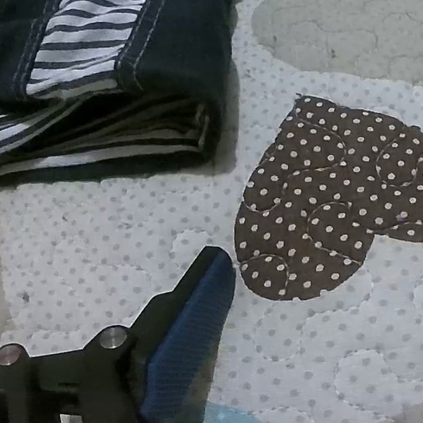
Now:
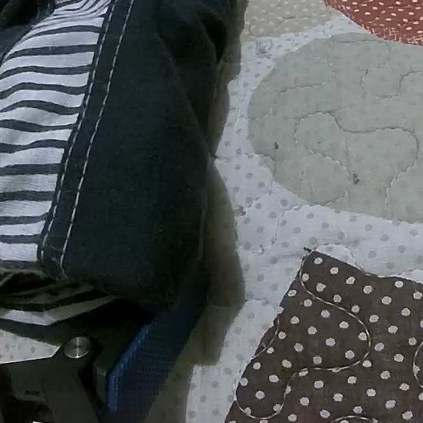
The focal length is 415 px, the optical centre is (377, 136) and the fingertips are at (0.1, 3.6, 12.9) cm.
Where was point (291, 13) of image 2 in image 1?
out of view
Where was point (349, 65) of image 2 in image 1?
out of view
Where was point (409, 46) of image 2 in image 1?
out of view
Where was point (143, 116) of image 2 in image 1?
[197, 2]
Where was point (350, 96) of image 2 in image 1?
[327, 12]
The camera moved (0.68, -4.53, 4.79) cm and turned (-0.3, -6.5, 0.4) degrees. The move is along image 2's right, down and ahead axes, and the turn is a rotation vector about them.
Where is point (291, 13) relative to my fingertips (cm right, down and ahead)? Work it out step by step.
In image 1: out of view, so can't triangulate
Estimated depth ~ 17.4 cm
Right of the camera ~ -3.8 cm
Down from the camera ~ -5.4 cm
From the fingertips = (right, down, depth) - fingertips = (-3.8, -5.4, 17.4) - (0.1, 3.6, 12.9) = (-3.9, -9.0, 4.5) cm
Between the fingers? no
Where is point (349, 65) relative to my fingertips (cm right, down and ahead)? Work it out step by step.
In image 1: out of view, so can't triangulate
Estimated depth ~ 15.1 cm
Right of the camera = (x - centre x) * depth / focal length = (349 - 377) * 15.1 / 415 = -1.0 cm
Down from the camera = (y - centre y) * depth / focal length = (65 - 136) * 15.1 / 415 = -2.6 cm
From the fingertips = (right, down, depth) - fingertips = (-1.0, -2.6, 15.1) - (0.1, 3.6, 12.9) = (-1.1, -6.2, 2.2) cm
Between the fingers? no
